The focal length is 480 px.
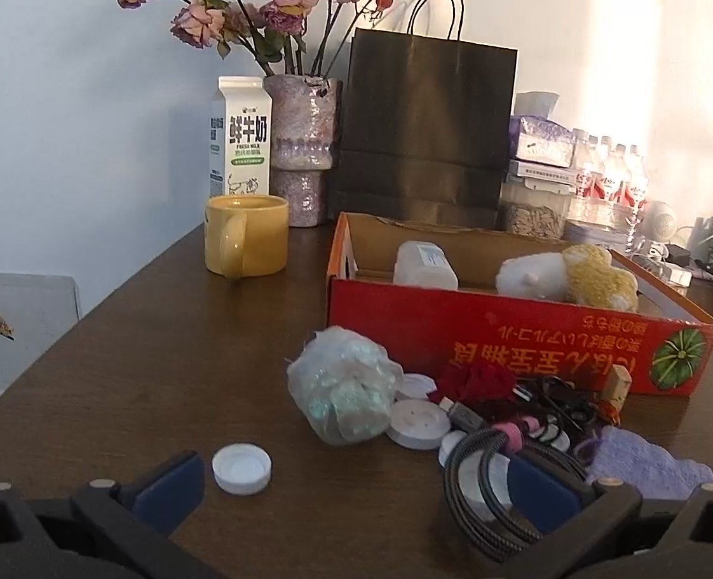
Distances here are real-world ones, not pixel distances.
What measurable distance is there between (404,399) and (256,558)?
149 millimetres

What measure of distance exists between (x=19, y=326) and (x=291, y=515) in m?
1.067

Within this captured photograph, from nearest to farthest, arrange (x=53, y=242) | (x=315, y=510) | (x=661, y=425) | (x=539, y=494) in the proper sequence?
(x=539, y=494)
(x=315, y=510)
(x=661, y=425)
(x=53, y=242)

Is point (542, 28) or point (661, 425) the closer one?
point (661, 425)

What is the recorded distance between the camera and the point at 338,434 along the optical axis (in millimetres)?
250

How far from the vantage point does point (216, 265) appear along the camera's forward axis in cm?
50.7

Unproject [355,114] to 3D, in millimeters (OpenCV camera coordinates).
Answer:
(-2, -270, 698)

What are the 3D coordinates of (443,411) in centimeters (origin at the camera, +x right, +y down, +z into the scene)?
(5.4, 7.5, 28.2)

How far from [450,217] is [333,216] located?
18.4 cm

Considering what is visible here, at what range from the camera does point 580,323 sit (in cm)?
31.4

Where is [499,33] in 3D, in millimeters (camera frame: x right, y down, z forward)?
(251, -465, 736)

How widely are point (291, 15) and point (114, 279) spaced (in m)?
0.641

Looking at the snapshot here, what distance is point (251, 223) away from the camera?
19.31 inches

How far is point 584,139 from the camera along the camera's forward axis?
773 mm

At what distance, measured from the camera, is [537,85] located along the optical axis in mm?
766

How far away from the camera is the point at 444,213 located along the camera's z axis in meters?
0.739

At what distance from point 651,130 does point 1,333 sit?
60.46 inches

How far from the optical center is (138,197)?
0.849 meters

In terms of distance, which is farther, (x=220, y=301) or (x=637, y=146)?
(x=637, y=146)

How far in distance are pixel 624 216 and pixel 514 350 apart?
2.136 ft

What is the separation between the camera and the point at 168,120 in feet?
2.622

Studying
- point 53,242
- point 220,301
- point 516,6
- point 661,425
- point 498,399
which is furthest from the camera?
point 53,242

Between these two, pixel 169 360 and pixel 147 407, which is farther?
pixel 169 360
